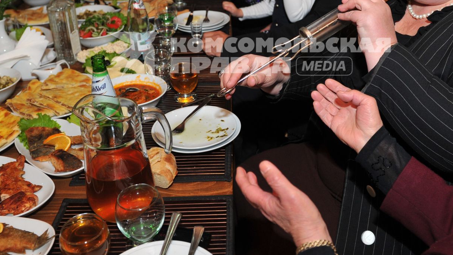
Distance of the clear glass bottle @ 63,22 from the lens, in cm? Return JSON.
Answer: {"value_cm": 148.6}
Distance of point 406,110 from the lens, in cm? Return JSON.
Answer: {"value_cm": 104.3}
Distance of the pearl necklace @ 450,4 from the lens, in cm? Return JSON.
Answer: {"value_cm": 126.7}
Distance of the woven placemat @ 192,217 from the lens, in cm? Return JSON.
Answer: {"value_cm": 92.1}
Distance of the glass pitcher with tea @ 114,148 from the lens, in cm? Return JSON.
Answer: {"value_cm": 89.6}
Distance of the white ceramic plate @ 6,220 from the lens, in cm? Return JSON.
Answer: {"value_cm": 88.4}
